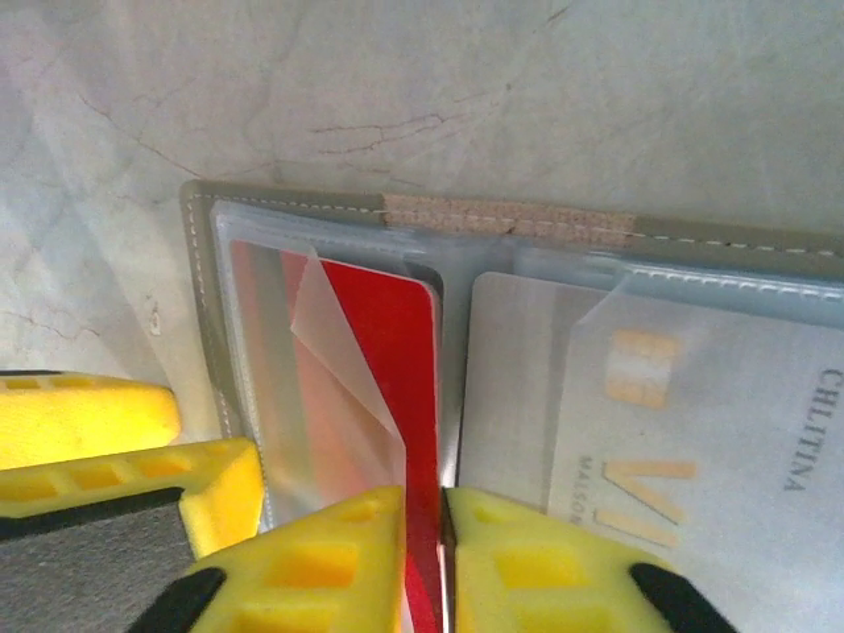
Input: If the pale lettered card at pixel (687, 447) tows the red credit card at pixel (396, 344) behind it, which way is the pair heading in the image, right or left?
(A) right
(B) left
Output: A
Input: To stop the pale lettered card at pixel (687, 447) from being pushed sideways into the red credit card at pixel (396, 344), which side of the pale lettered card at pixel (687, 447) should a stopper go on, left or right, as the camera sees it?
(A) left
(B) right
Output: A
